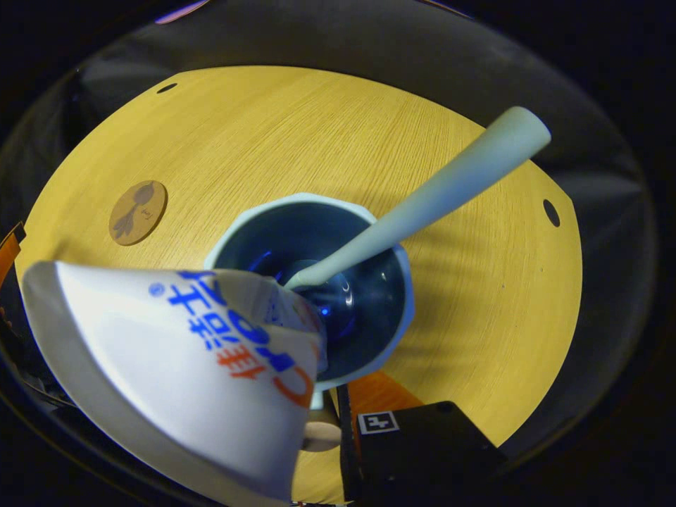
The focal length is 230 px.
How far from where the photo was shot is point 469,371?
0.491ft

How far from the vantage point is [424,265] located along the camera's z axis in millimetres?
175

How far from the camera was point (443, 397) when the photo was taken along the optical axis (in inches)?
5.52

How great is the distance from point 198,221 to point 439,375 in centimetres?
25.1

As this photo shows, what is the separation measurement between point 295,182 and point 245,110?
0.537 feet

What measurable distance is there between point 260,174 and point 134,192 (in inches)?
5.98

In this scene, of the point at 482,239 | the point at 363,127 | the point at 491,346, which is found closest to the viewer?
the point at 491,346

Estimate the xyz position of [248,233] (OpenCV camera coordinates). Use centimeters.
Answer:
(-3.4, -0.9, 8.1)

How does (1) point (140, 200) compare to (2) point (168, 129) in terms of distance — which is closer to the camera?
(1) point (140, 200)

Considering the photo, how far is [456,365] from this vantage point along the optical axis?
151 millimetres

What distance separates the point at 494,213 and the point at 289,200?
236mm

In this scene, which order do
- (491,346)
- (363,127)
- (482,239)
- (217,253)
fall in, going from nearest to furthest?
(217,253) < (491,346) < (482,239) < (363,127)

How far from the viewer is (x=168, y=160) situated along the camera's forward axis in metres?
0.18

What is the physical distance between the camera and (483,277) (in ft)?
0.59

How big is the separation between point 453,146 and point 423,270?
202mm

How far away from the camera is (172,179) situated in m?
0.17

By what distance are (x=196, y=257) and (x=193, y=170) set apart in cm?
10.7

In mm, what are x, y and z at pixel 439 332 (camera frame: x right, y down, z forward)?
(83, 71, 159)

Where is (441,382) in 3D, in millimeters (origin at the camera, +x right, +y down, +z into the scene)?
(90, 119, 145)

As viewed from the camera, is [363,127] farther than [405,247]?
Yes

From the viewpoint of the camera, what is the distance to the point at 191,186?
0.17m

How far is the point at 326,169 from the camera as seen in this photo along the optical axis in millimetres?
196
